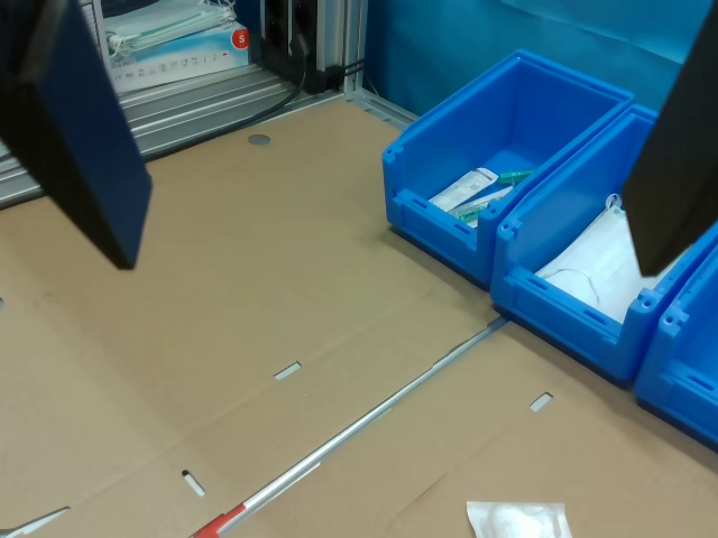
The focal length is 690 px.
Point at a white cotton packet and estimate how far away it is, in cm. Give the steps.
Location: (495, 520)
Edge pixels: (470, 520), (567, 520)
Span in the image = 567 - 470 = 97 px
Real span ≈ 7.2 cm
Depth = focal length * real span / span in the image = 690 * 7.2 / 97 = 51.2 cm
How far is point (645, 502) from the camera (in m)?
0.535
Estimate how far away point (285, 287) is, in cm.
70.3
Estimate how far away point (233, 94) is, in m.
1.009
